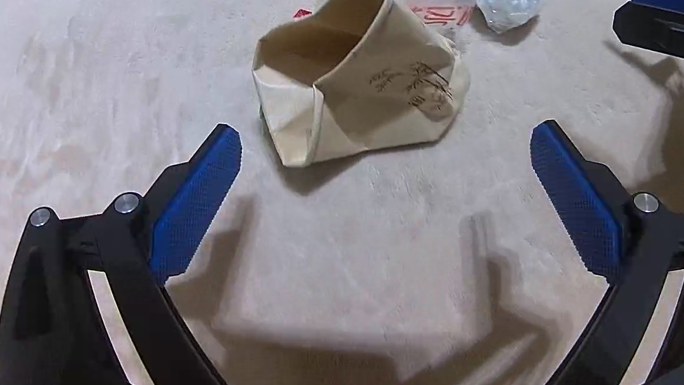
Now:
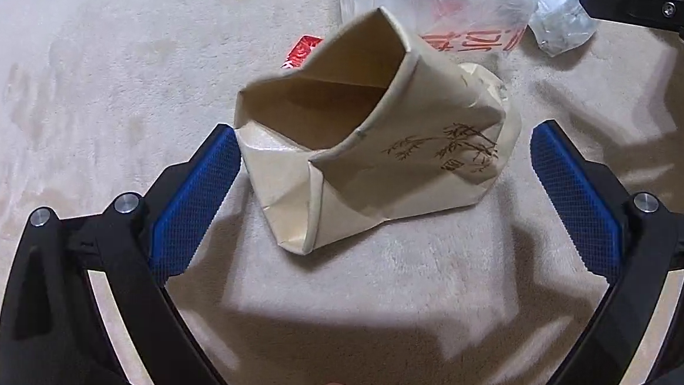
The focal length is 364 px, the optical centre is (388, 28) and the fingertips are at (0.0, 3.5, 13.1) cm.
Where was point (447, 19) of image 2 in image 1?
out of view
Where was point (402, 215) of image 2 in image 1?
[378, 145]
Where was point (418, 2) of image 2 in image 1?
out of view
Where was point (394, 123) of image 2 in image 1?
[375, 51]
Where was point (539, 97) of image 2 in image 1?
[490, 66]
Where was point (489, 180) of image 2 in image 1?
[446, 119]
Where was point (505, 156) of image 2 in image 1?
[458, 100]
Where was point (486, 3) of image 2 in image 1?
out of view
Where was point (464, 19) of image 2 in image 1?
out of view
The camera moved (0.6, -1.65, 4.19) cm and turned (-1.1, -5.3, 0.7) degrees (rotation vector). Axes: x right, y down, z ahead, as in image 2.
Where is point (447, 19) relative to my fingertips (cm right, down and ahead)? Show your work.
Match in image 1: out of view, so can't triangulate
Depth ≈ 13.2 cm
Right of the camera = (x - centre x) × depth / focal length = (447 - 388) × 13.2 / 364 = 2.1 cm
Down from the camera = (y - centre y) × depth / focal length = (19 - 28) × 13.2 / 364 = -0.3 cm
From the fingertips = (right, down, depth) - fingertips = (2.1, -0.3, 13.2) - (0.0, 3.5, 13.1) = (2.1, -3.8, 0.1) cm
Between the fingers? no
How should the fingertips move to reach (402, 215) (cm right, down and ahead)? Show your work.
Match in image 1: (378, 145)
Lens distortion: too large to triangulate
Depth ≈ 11.4 cm
Right of the camera ≈ 0.5 cm
Down from the camera ≈ 6.5 cm
From the fingertips = (right, down, depth) - fingertips = (0.5, 6.5, 11.4) - (0.0, 3.5, 13.1) = (0.5, 3.0, -1.7) cm
Between the fingers? no
